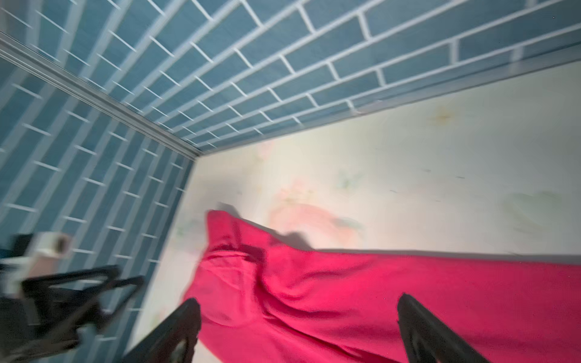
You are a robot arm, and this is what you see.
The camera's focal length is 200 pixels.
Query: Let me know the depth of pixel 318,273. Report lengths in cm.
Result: 28.7
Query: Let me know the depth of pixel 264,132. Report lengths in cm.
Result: 53.3
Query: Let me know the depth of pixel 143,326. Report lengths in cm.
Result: 49.5
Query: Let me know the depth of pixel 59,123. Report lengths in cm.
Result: 47.2
